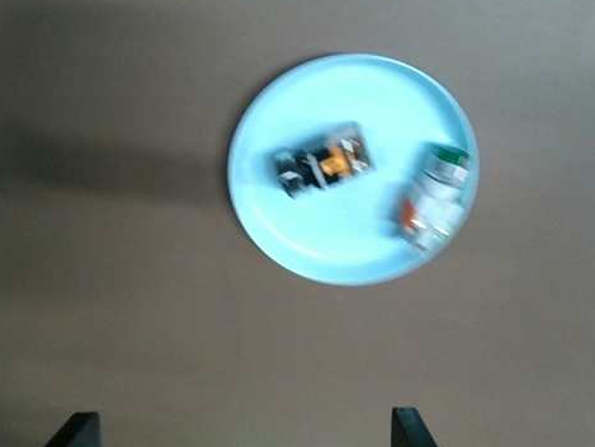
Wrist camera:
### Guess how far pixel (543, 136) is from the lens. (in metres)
0.378

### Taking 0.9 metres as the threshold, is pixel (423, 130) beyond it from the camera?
no

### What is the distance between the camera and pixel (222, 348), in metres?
0.477

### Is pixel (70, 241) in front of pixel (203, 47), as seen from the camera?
no

